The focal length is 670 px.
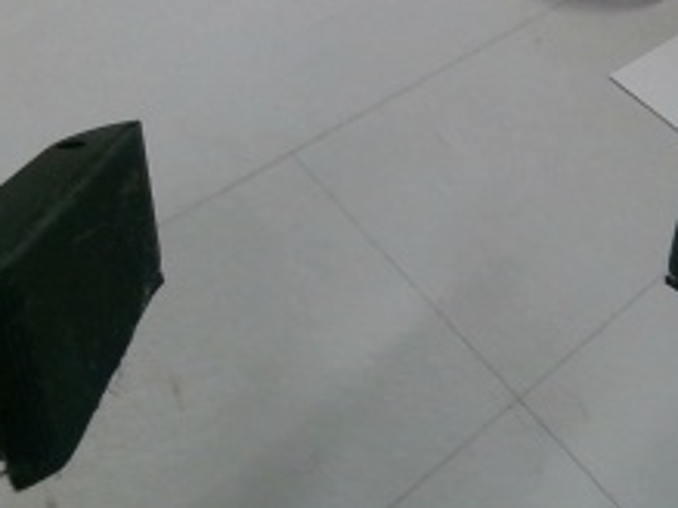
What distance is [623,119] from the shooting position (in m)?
0.20

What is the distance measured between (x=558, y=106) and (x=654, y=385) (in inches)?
3.55

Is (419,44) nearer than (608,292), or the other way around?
(608,292)

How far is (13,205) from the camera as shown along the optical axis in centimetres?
7.8

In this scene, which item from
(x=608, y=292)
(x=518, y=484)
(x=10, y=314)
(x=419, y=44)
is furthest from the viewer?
(x=419, y=44)

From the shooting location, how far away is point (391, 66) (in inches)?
8.35

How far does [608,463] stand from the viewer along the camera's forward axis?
0.15 m

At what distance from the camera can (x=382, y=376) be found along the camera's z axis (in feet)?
0.52

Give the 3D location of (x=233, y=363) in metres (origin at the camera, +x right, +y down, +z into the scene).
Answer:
(-0.024, 0.025, 0.159)

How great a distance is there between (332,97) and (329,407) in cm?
9.7

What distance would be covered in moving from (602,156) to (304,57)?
0.10 m

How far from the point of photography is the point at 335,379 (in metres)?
0.16

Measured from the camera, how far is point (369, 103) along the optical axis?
0.669ft

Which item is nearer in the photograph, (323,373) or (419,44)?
(323,373)

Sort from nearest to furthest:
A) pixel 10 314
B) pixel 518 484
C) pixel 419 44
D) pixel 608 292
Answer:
1. pixel 10 314
2. pixel 518 484
3. pixel 608 292
4. pixel 419 44

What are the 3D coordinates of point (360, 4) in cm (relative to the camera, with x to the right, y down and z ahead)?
(0.8, -8.6, 22.9)

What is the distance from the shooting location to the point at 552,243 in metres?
0.18

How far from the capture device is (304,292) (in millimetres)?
169

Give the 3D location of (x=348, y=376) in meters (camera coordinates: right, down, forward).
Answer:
(0.002, 0.028, 0.158)

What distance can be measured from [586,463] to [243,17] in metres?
0.17

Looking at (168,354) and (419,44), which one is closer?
(168,354)
